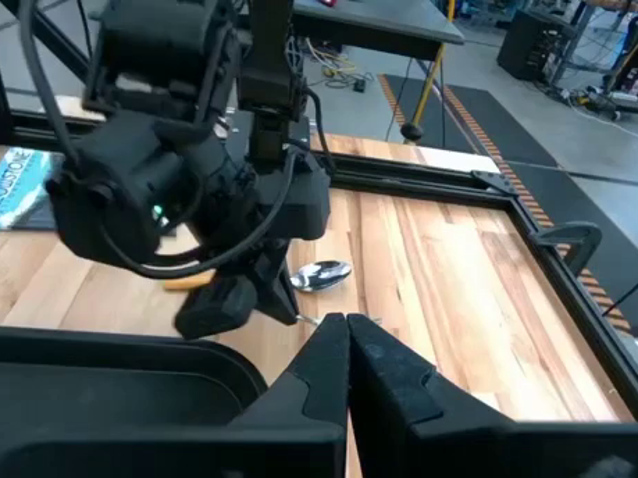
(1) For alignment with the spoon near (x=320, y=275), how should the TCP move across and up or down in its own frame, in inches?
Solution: 0.1 in to the right and 5.2 in down
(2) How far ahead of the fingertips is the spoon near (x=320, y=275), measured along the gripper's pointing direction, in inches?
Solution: ~13.3 in
